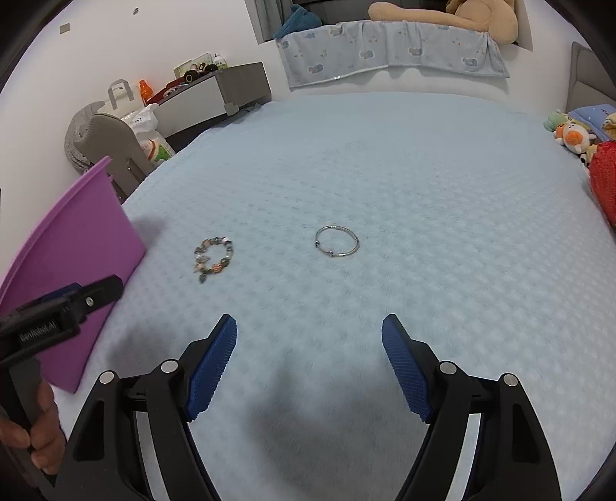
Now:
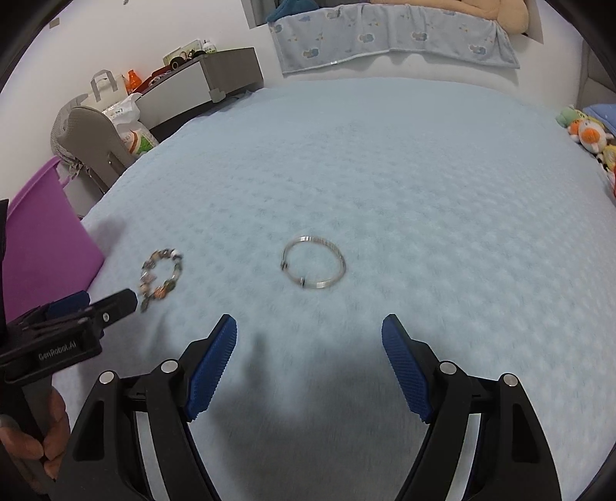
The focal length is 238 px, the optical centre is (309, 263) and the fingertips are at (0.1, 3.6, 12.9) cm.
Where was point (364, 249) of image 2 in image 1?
[371, 232]
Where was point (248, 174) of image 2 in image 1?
[278, 182]
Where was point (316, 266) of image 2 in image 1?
[339, 244]
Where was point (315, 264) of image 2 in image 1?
[338, 242]
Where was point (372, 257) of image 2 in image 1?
[377, 237]
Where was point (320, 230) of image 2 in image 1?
[340, 221]
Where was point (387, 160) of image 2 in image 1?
[387, 171]
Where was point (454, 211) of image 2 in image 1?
[435, 208]
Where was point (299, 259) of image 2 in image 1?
[327, 240]
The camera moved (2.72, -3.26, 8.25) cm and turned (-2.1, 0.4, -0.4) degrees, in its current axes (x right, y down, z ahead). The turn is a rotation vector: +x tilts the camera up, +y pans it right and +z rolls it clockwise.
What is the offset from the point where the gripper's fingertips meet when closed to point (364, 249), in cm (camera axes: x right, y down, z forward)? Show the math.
Match in image 1: (371, 232)
Lens distortion: small
With the camera's turn undone = (371, 232) rotated by (2.1, -0.4, 0.4) degrees = (370, 224)
Shift in y = 224 - 249 = -25 px
Pixels from centre = 224 - 263 = -39 px
Depth = (focal length * move down - pixels from centre * move ahead) / shift = (238 * (-3.26) - (-39) * 8.25) / (-25) = (-775.88 - (-321.75)) / (-25) = -454.13 / (-25) = 18.2 cm
Right of the camera = (x - centre x) * depth / focal length = (364 - 309) * 18.2 / 238 = 4.2 cm
Down from the camera = (y - centre y) * depth / focal length = (249 - 263) * 18.2 / 238 = -1.1 cm
From the fingertips = (right, down, depth) - fingertips = (4.2, -1.1, 18.2) - (0.1, 3.6, 12.9) = (4.1, -4.7, 5.3) cm
Is that point where the fingertips would close? no
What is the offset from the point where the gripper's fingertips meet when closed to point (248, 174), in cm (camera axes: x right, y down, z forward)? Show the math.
Match in image 1: (278, 182)
Lens distortion: too large to triangulate
Estimated depth ≈ 30.2 cm
Right of the camera ≈ -8.3 cm
Down from the camera ≈ -12.2 cm
From the fingertips = (right, down, depth) - fingertips = (-8.3, -12.2, 30.2) - (0.1, 3.6, 12.9) = (-8.4, -15.8, 17.3) cm
Is that point where the fingertips would close? no
